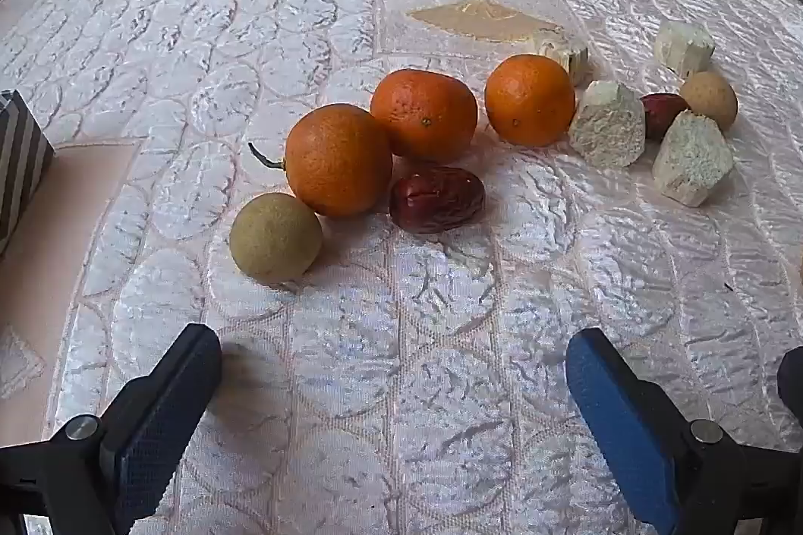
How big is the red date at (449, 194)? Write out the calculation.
True size ≈ 2.8 cm
Edges: (390, 209), (483, 187)
Apparent size = sqrt((483 - 390)^2 + (209 - 187)^2) = 96 px
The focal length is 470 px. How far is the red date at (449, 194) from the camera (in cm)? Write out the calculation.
Distance from the camera = focal length * true size / apparent size = 470 * 2.8 / 96 = 13.7 cm
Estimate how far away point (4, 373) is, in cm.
10.6
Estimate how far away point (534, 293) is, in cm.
12.8
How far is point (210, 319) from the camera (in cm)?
12.3
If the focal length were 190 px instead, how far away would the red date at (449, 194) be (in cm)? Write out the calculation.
Distance from the camera = focal length * true size / apparent size = 190 * 2.8 / 96 = 5.5 cm
